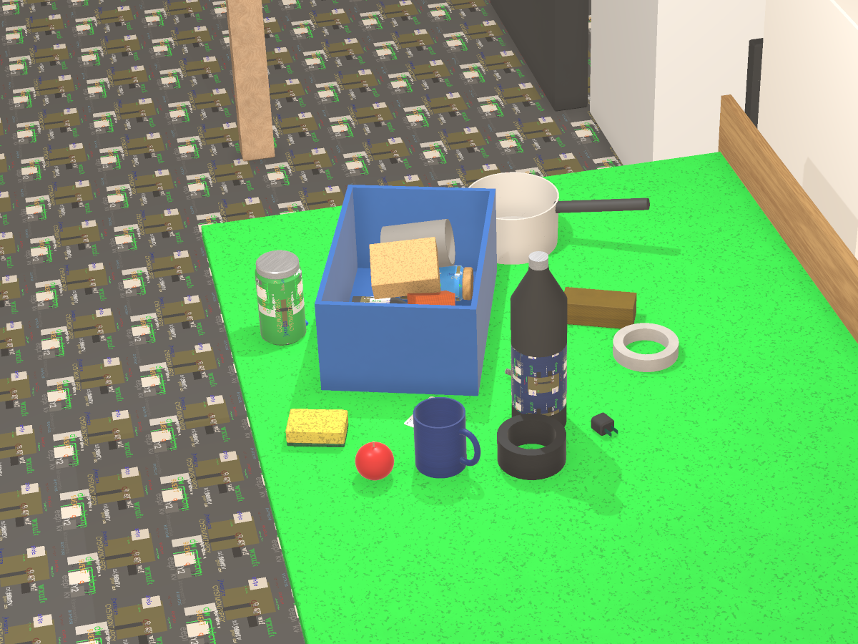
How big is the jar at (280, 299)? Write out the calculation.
Physical size: about 16.3 cm
Edges: (276, 250), (284, 345)
Size in the image = sqrt((284 - 276)^2 + (345 - 250)^2) = 95 px
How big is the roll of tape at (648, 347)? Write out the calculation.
Physical size: about 10.8 cm
Edges: (613, 347), (678, 347)
Size in the image = 678 - 613 = 65 px
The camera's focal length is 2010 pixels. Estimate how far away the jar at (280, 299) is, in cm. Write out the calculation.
Distance from the camera = focal length * physical size / size in the image = 2010 * 16.3 / 95 = 344.9 cm
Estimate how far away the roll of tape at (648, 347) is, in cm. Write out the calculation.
Distance from the camera = focal length * physical size / size in the image = 2010 * 10.8 / 65 = 334.0 cm
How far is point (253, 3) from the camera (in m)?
5.081
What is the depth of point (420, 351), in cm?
325.4
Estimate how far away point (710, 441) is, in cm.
317.0
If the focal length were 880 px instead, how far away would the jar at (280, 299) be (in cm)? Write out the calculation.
Distance from the camera = focal length * physical size / size in the image = 880 * 16.3 / 95 = 151.0 cm
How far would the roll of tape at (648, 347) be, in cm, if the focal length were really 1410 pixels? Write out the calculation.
Distance from the camera = focal length * physical size / size in the image = 1410 * 10.8 / 65 = 234.3 cm
